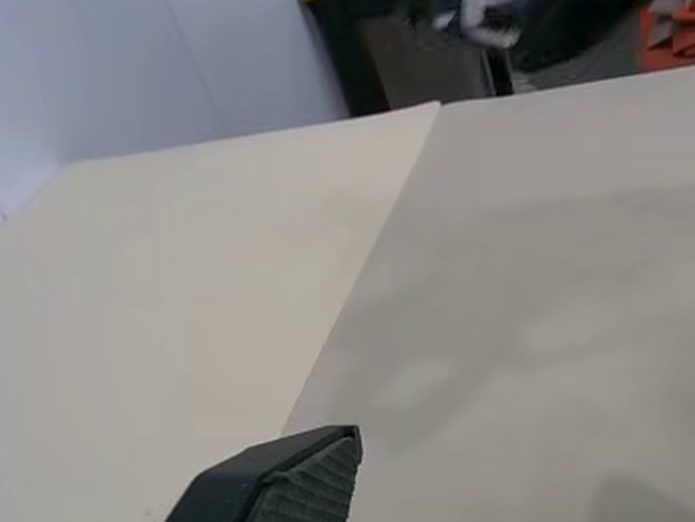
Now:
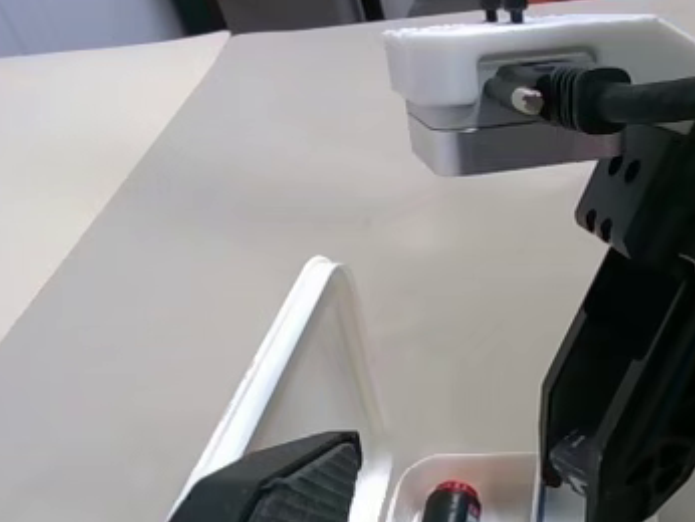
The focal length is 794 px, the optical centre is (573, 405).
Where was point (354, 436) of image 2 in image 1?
on the gripper
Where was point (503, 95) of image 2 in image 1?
moved
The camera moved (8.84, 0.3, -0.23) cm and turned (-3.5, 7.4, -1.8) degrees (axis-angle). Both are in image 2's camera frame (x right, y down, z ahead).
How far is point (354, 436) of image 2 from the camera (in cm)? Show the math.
Same point in image 1: it moves with the camera, so can't triangulate
Estimated depth: about 10.2 cm
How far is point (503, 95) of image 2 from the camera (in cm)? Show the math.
Same point in image 1: it moved, so can't triangulate
Estimated depth: about 14.9 cm
